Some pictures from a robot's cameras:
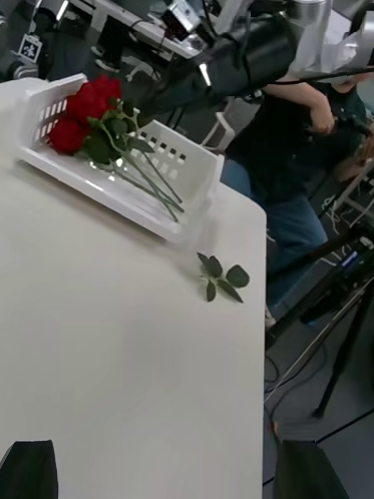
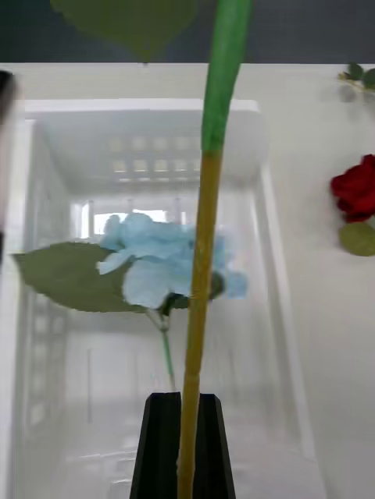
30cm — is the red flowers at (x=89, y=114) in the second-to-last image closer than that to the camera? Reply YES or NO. NO.
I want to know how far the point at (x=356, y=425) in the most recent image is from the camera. 34.9cm.
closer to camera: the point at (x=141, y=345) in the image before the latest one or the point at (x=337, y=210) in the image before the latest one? The point at (x=141, y=345) in the image before the latest one.
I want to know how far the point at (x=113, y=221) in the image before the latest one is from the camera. 70.1cm.
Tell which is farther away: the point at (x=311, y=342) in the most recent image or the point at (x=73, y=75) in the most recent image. The point at (x=73, y=75) in the most recent image.
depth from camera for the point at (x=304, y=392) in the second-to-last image 182.8cm.
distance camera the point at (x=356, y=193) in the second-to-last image 455.2cm.
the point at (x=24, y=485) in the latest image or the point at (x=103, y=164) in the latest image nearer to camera The point at (x=24, y=485) in the latest image.
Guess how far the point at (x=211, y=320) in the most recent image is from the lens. 35.9cm.
